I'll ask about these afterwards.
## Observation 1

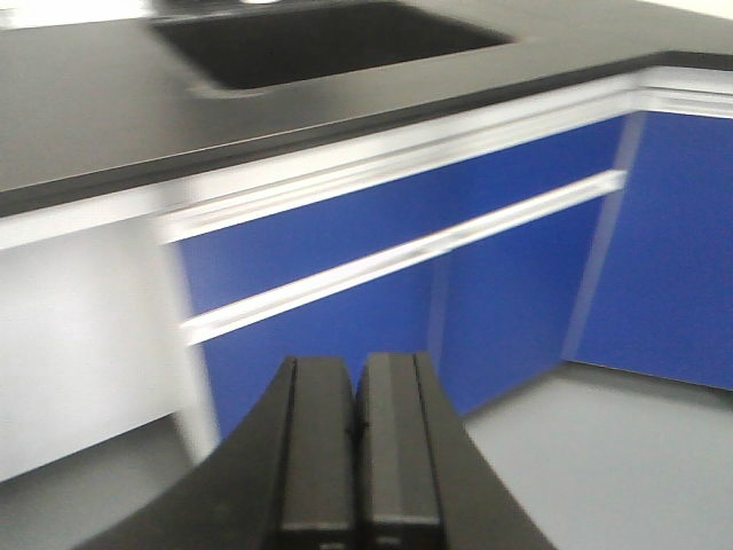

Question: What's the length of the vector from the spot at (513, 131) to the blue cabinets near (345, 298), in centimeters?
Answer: About 33.4 cm.

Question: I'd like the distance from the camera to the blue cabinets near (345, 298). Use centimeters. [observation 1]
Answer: About 78.2 cm.

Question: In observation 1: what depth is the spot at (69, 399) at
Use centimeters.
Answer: About 112.2 cm.

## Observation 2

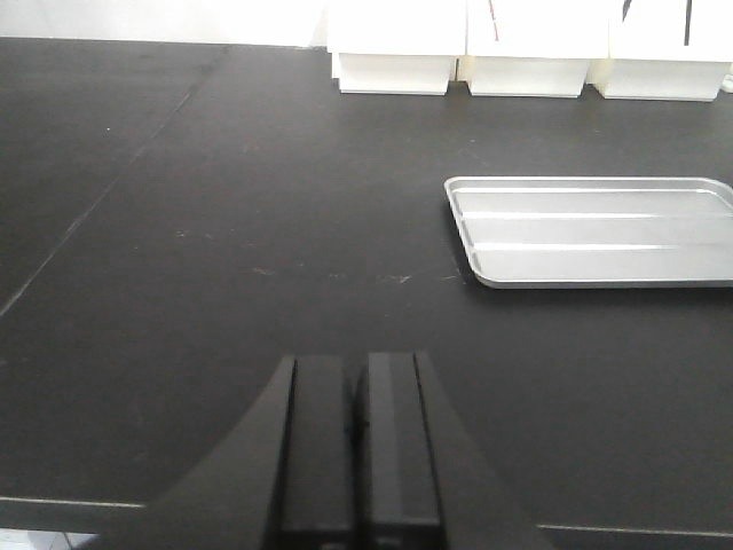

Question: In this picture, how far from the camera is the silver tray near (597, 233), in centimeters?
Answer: About 41.8 cm.

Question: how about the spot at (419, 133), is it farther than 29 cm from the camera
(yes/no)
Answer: Yes.

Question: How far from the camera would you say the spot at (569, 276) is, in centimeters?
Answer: About 37.5 cm.

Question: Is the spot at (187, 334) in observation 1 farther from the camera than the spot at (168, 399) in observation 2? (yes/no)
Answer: Yes.

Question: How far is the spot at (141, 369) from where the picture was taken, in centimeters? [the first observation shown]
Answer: About 113.8 cm.

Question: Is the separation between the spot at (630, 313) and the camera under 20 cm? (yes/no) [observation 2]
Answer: No.

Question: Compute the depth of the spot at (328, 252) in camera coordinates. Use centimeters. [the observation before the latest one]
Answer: About 72.9 cm.

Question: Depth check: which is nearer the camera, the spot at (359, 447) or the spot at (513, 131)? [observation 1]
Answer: The spot at (359, 447).

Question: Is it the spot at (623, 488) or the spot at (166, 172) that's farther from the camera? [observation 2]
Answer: The spot at (166, 172).

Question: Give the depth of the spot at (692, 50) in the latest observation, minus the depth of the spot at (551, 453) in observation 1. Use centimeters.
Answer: -57.5 cm.

